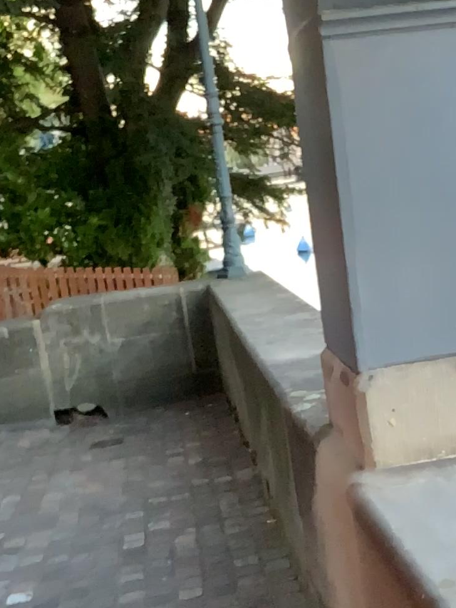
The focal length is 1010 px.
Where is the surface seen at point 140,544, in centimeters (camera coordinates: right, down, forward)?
(-35, 96, 396)

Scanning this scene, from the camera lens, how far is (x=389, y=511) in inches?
74.1

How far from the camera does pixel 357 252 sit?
2157 mm

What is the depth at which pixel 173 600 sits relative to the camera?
334cm

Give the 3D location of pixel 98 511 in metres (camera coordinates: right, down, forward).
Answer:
(-0.58, 0.93, 4.49)

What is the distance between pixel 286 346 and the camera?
3.92m

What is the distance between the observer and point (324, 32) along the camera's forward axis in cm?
206

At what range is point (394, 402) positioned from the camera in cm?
219

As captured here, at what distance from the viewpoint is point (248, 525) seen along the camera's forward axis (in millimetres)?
4029

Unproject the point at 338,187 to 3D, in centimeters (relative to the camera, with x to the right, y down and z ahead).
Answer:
(23, -25, 217)

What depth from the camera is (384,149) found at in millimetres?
2126

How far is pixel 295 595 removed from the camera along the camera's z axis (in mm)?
3203
